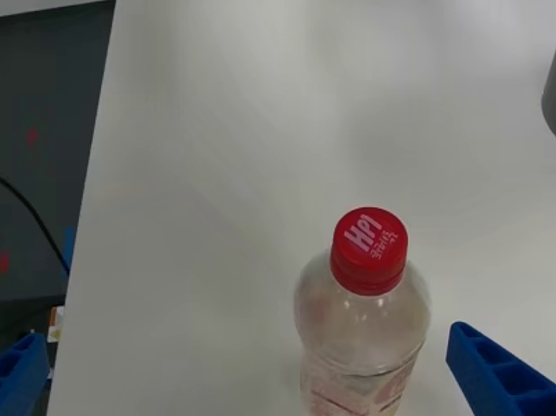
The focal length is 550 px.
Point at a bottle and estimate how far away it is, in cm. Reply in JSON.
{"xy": [360, 322], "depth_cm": 23.9}
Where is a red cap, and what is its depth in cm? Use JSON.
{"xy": [365, 252], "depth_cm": 21.4}
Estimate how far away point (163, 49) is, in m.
0.628
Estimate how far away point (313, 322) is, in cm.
25.6
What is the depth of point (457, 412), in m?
0.369
